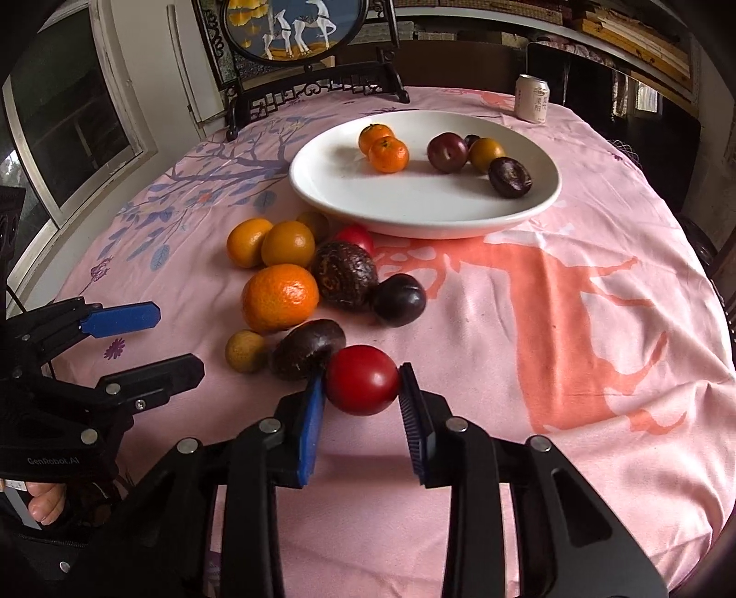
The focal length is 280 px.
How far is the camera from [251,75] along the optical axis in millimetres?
1116

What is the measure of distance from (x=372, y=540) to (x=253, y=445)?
0.07 m

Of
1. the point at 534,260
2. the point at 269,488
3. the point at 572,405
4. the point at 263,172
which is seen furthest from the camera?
the point at 263,172

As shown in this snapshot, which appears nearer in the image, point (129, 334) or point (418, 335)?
point (418, 335)

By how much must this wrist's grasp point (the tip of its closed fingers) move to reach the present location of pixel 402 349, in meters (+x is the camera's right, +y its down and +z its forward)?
(0.019, -0.010, 0.021)

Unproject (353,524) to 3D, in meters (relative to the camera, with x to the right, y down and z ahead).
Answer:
(-0.005, 0.093, 0.090)

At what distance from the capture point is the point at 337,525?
0.09 metres

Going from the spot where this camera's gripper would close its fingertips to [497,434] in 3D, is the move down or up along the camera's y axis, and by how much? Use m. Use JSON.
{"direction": "down", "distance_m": 0.027}

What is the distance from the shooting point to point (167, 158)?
1.02 meters

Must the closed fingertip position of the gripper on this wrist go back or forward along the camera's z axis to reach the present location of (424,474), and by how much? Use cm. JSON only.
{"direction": "back", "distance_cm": 6.3}

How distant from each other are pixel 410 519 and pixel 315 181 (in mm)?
260

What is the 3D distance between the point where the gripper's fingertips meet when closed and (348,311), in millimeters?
50

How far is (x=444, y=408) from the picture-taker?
3.52 inches

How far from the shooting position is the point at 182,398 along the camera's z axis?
5.50 inches

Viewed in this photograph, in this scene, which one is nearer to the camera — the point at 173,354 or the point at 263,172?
the point at 173,354

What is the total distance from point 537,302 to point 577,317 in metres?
0.03

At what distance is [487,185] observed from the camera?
0.23 meters

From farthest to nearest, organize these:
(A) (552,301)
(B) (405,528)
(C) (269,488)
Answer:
(A) (552,301) → (B) (405,528) → (C) (269,488)

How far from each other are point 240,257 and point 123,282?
0.18 m

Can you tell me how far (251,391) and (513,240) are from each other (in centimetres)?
20.3

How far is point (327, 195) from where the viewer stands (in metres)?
0.23

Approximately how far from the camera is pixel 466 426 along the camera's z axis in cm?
7.6

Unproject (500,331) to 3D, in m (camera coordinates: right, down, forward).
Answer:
(0.077, 0.018, 0.147)

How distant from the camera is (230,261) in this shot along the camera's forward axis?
21.3cm

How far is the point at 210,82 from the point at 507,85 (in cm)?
143.8

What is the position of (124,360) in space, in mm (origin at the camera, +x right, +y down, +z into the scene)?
(-190, 48, 161)

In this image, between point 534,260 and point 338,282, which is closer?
point 338,282
